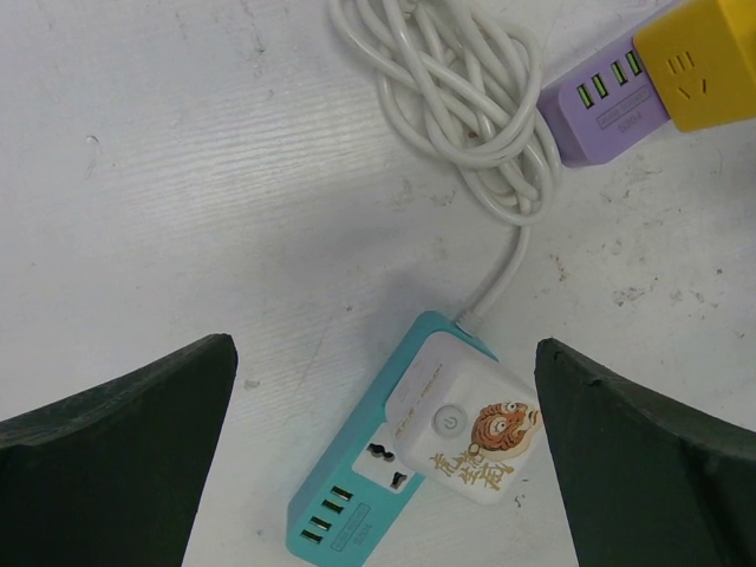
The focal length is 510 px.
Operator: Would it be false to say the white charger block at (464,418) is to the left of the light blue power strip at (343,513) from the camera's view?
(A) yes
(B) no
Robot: (A) yes
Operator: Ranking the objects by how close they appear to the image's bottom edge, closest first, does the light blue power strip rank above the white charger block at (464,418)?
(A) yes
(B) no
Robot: (A) yes
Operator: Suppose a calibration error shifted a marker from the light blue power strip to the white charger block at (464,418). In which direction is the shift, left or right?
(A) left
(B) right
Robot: (B) right
